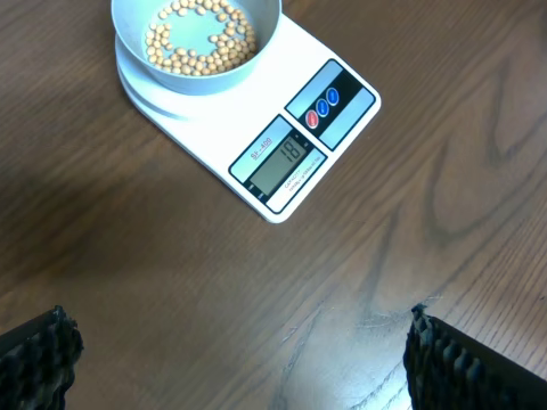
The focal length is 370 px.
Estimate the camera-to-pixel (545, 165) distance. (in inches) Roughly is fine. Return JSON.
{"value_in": 14}
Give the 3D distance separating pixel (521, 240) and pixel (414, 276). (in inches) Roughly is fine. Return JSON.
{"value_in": 4}
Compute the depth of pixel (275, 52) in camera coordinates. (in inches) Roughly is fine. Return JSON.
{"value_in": 13}
